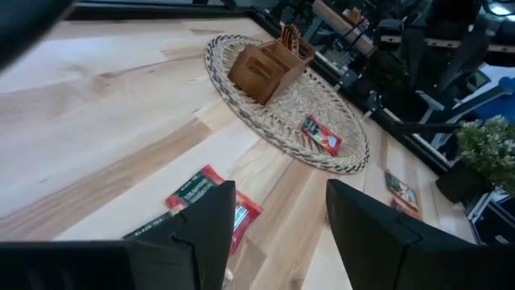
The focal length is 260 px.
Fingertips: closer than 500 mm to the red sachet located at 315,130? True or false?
True.

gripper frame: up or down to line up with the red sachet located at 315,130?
Down.

